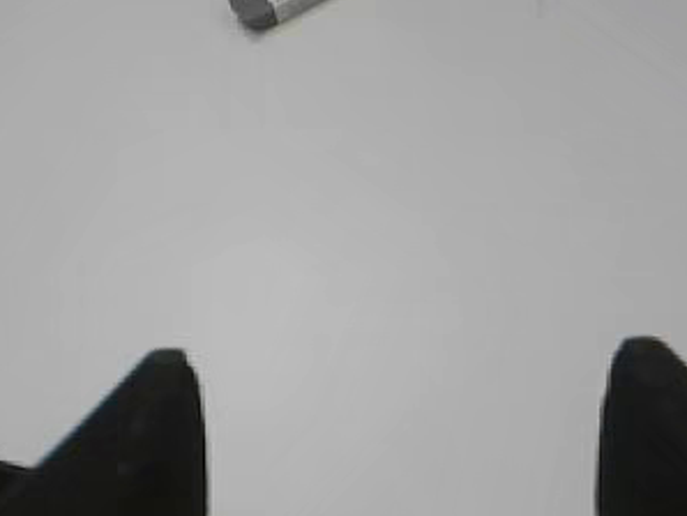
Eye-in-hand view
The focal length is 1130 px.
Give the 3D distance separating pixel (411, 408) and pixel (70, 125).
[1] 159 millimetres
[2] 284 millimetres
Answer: 1
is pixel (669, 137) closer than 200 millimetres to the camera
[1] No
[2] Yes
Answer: 1
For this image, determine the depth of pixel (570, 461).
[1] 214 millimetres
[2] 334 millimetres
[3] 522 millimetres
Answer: 2
